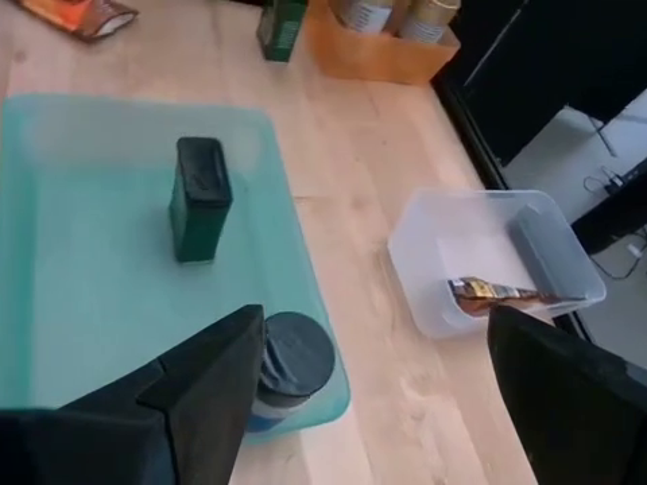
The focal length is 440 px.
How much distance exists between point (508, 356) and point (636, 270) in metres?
2.447

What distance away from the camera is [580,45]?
1524mm

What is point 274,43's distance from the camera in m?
0.502

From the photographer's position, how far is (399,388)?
1.152 feet

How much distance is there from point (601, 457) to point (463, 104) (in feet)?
1.921

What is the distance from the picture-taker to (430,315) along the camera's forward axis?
36.9 cm

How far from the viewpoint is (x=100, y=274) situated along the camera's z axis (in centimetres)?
31.8

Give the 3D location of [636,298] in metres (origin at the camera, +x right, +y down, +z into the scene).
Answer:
(1.421, 0.254, 1.921)

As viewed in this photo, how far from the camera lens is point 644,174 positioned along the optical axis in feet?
4.402

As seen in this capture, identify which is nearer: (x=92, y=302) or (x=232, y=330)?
(x=232, y=330)

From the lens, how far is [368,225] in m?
0.433

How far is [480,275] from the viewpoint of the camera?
0.444 m

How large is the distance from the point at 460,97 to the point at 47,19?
485mm

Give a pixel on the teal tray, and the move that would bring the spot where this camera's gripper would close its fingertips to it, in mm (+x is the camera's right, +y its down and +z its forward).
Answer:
(89, 290), offset (-178, 15, 201)

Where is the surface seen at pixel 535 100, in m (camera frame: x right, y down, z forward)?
(0.860, -0.575, 1.734)

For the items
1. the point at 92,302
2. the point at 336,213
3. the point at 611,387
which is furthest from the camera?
the point at 336,213

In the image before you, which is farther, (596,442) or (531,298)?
(531,298)

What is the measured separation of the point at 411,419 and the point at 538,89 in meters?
1.719
